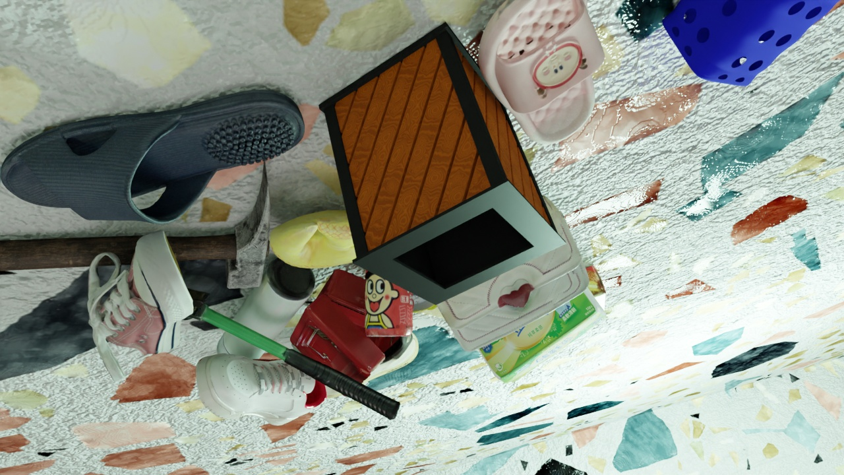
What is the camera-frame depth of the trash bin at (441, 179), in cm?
55.4
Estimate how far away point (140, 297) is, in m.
0.581
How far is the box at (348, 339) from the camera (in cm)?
85.1
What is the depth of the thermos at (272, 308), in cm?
83.9
